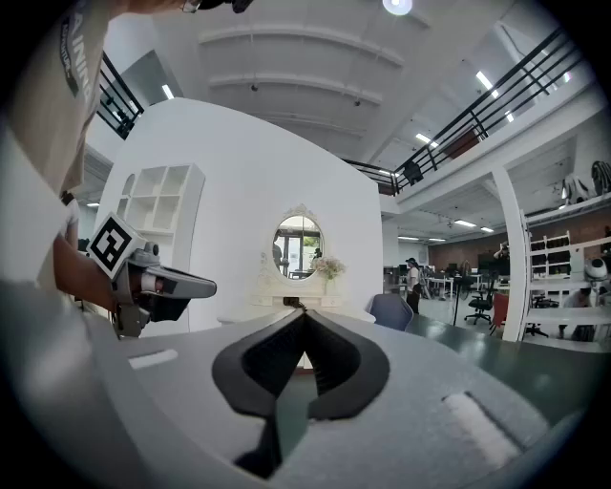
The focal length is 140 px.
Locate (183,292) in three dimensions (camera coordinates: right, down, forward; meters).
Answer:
(-0.160, 0.070, 0.152)

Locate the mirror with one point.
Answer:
(297, 246)

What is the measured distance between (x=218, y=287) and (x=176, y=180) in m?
1.02

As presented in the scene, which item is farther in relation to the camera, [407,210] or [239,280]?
[407,210]

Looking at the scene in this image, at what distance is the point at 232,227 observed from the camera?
1.18 metres

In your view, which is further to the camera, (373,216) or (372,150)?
(372,150)

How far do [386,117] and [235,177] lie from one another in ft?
15.36

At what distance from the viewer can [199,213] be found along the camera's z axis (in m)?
1.17

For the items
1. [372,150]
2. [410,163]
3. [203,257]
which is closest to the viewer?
[203,257]

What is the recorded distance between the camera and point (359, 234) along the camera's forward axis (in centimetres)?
132.9

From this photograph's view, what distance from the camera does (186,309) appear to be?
1.01 m

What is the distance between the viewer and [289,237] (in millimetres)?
1241

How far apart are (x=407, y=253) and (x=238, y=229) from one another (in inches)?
209.72

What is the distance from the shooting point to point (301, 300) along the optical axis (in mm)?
1109

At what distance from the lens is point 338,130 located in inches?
165.94

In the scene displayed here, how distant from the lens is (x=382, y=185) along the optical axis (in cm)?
317.6

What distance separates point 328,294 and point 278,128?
179.8 centimetres

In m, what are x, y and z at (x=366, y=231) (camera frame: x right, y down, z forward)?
(0.606, -0.085, 1.350)
